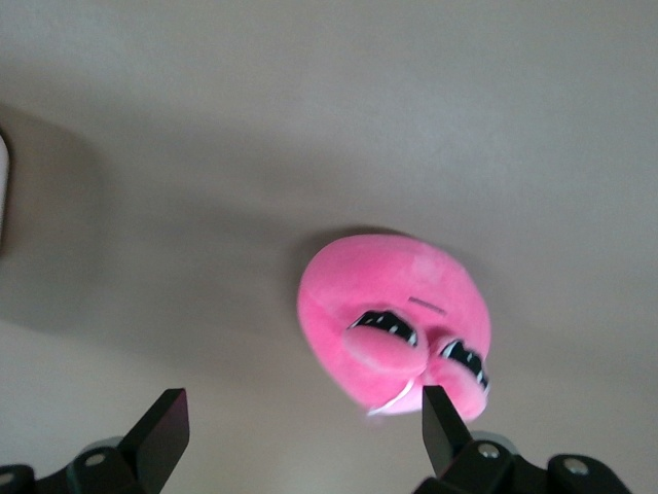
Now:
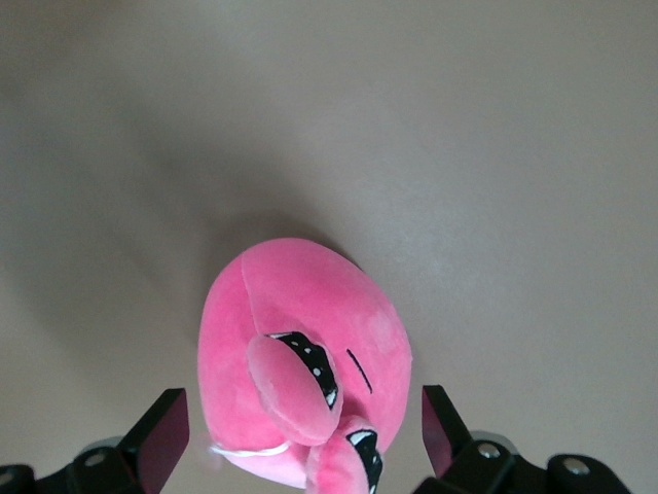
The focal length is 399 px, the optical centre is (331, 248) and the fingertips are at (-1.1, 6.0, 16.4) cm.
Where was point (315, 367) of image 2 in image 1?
[392, 326]
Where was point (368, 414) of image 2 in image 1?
[451, 329]
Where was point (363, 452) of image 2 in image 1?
[457, 357]
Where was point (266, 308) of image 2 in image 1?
[339, 308]
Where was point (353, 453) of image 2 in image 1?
[450, 362]
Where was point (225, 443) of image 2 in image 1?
[376, 404]
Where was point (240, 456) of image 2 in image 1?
[388, 407]
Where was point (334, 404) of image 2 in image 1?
[418, 341]
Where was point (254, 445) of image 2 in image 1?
[392, 394]
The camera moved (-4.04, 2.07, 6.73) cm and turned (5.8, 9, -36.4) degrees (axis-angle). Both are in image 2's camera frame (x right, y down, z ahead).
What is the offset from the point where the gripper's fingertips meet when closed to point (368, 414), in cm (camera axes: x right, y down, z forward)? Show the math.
Match in image 1: (451, 329)
Lens distortion: small
Without the rotation = (451, 329) rotated by (-5.8, -9, 36.4) degrees = (308, 405)
Parallax in x = 308 - 368 = -60 px
Pixels from centre = 308 - 331 = -23 px
Depth = (focal length * move right - pixels from centre * move ahead) / parallax = (399 * (-4.04) - (-23) * 6.73) / (-60) = (-1611.96 - (-154.79)) / (-60) = -1457.17 / (-60) = 24.3 cm
Right of the camera = (x - centre x) * depth / focal length = (368 - 331) * 24.3 / 399 = 2.3 cm
Down from the camera = (y - centre y) * depth / focal length = (414 - 248) * 24.3 / 399 = 10.1 cm
From the fingertips = (right, down, depth) - fingertips = (2.3, 10.1, 24.3) - (-1.1, 6.0, 16.4) = (3.4, 4.1, 7.9) cm
Would the fingertips close on that exact spot? no
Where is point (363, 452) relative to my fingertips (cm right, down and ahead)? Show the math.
Match in image 1: (457, 357)
Lens distortion: small
Without the rotation = (457, 357) rotated by (-5.8, -9, 36.4) degrees = (296, 432)
Parallax in x = 296 - 363 = -67 px
Pixels from centre = 296 - 331 = -35 px
Depth = (focal length * move right - pixels from centre * move ahead) / parallax = (399 * (-4.04) - (-35) * 6.73) / (-67) = (-1611.96 - (-235.55)) / (-67) = -1376.41 / (-67) = 20.5 cm
Right of the camera = (x - centre x) * depth / focal length = (363 - 331) * 20.5 / 399 = 1.6 cm
Down from the camera = (y - centre y) * depth / focal length = (452 - 248) * 20.5 / 399 = 10.5 cm
From the fingertips = (right, down, depth) - fingertips = (1.6, 10.5, 20.5) - (-1.1, 6.0, 16.4) = (2.7, 4.5, 4.1) cm
Would the fingertips close on that exact spot? no
